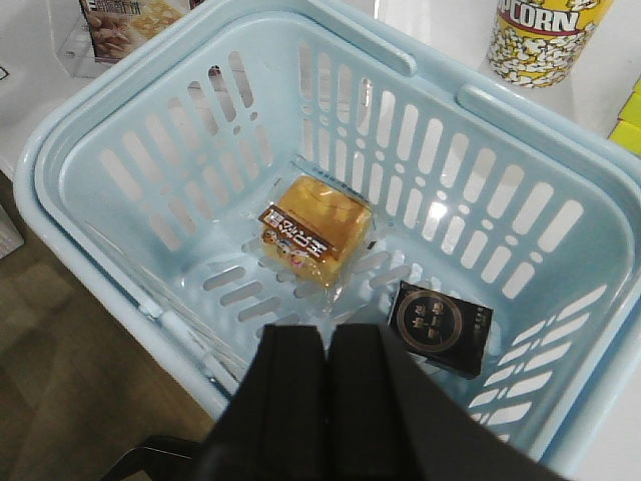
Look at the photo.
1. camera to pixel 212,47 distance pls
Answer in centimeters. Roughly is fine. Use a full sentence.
Pixel 212,47 is at a depth of 33cm.
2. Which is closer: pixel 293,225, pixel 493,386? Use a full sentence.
Between pixel 293,225 and pixel 493,386, the lens is nearest to pixel 493,386.
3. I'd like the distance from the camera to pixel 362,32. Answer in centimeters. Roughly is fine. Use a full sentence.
Relative to the camera, pixel 362,32 sits at a depth of 31cm.
